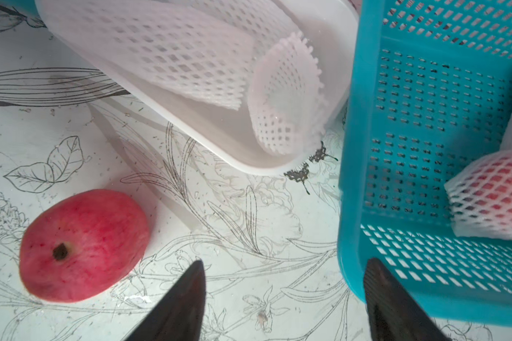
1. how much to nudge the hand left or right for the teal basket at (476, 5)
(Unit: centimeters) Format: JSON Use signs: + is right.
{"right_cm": 18.0}
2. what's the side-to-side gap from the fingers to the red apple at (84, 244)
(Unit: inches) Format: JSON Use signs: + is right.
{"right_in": -5.4}
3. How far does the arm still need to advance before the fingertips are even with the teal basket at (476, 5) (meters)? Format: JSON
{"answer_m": 0.199}
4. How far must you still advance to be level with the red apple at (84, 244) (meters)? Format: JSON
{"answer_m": 0.053}
